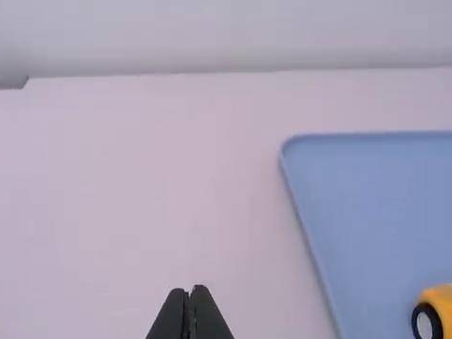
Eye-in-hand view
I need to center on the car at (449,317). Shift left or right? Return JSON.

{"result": "right"}

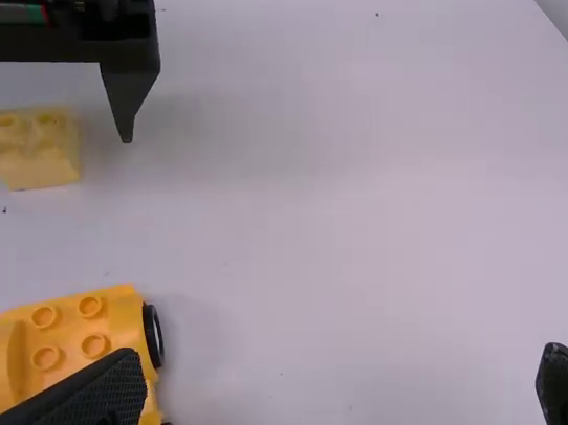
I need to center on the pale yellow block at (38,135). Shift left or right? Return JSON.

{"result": "left"}

